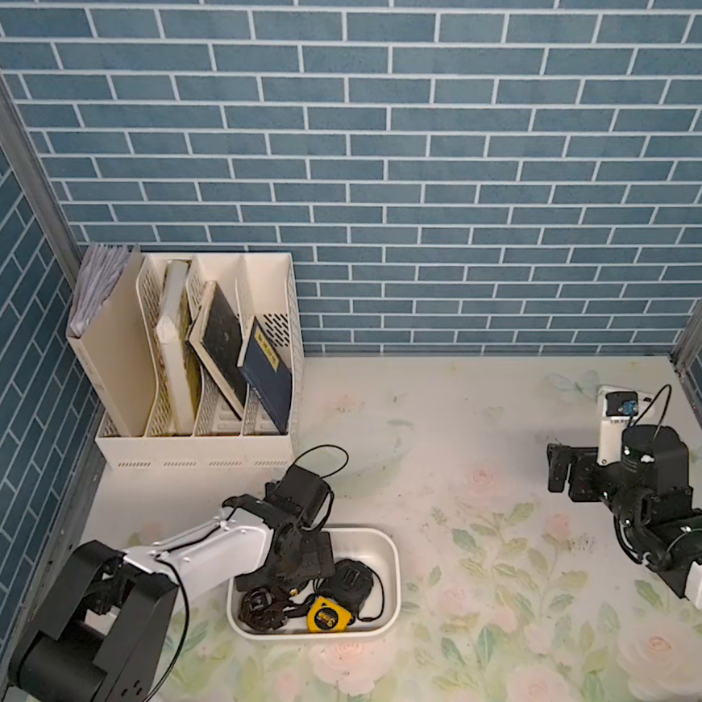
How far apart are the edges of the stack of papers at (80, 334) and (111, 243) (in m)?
0.202
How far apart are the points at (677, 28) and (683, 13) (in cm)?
1.8
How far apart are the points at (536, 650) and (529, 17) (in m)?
0.876
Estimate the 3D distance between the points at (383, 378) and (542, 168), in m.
0.484
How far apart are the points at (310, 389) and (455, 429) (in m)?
0.298
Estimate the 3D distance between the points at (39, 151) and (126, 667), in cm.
84.0
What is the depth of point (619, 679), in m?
0.840
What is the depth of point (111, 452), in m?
1.016
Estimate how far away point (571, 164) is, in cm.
95.2
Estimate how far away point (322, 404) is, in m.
1.152
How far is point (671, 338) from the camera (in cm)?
124.7
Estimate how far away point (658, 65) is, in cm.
84.2
